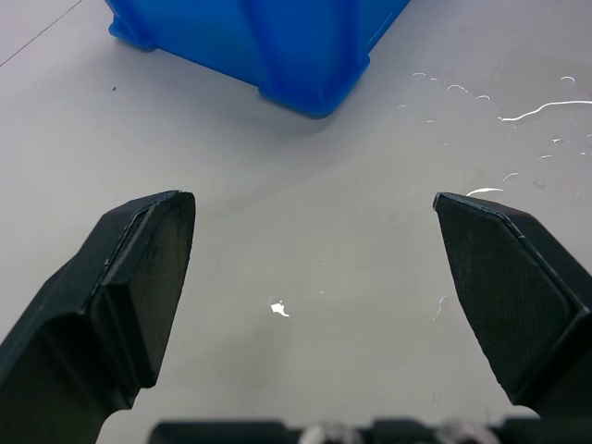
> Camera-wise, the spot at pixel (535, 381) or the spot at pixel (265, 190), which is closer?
The spot at pixel (535, 381) is closer.
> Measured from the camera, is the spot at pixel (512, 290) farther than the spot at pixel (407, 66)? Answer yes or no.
No.
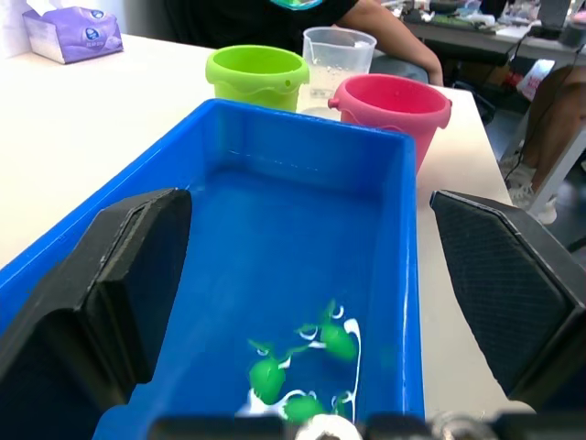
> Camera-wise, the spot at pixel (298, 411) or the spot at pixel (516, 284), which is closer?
The spot at pixel (516, 284) is closer.
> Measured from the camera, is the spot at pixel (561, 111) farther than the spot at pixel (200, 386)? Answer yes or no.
Yes.
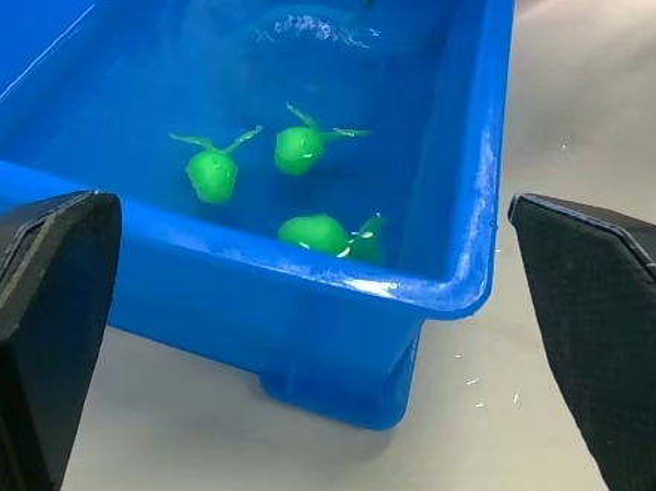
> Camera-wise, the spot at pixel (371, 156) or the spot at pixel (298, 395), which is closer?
The spot at pixel (298, 395) is closer.
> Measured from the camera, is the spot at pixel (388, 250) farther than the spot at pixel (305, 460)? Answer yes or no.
Yes.
